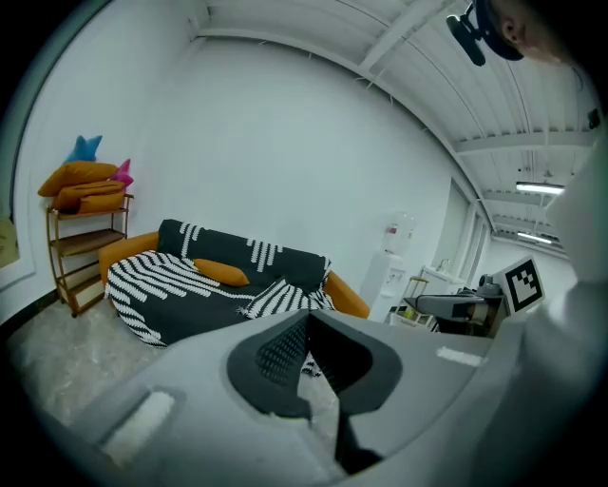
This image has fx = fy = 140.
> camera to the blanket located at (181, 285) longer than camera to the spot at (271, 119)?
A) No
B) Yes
A
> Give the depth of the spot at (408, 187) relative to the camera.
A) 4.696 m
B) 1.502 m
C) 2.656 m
B
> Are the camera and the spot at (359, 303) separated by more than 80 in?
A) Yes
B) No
B
